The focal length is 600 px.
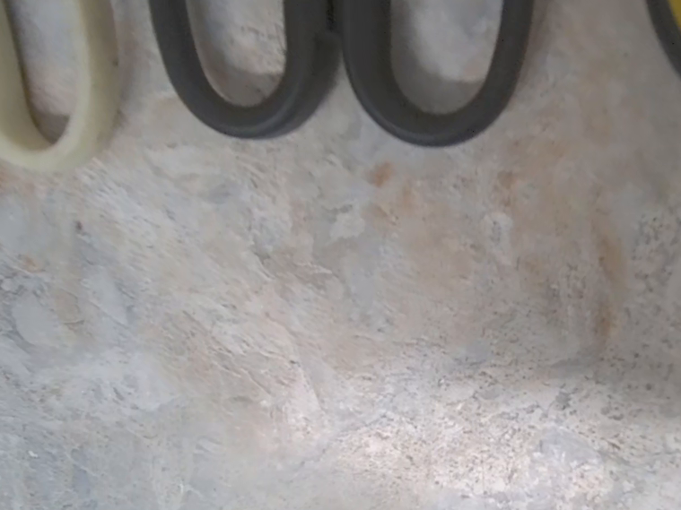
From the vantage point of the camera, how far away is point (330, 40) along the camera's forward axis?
0.12 m

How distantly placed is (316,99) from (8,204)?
84 millimetres

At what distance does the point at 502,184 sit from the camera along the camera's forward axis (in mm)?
122

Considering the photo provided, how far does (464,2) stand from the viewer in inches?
4.71

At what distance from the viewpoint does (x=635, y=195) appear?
112 millimetres

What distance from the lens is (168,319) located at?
159 mm

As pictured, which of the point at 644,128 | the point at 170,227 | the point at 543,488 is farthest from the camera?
the point at 170,227

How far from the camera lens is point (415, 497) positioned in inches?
5.64

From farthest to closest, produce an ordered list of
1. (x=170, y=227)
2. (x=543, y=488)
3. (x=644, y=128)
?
(x=170, y=227), (x=543, y=488), (x=644, y=128)

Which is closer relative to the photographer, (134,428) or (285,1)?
(285,1)

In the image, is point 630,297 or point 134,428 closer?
point 630,297

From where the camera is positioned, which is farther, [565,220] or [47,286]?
[47,286]

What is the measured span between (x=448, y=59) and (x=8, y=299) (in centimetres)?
12.3

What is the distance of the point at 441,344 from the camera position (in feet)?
0.44

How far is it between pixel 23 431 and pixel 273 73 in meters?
0.12

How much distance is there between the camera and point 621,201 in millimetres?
113

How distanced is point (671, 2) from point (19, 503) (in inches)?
7.90

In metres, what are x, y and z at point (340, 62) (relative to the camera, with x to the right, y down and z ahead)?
(0.002, -0.035, 0.131)

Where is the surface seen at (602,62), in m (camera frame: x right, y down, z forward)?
(0.050, -0.034, 0.111)

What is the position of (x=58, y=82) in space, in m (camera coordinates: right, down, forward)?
(-0.057, -0.033, 0.158)

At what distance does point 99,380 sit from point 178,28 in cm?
8.4

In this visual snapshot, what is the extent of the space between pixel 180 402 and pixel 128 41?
0.08m

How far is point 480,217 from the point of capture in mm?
125
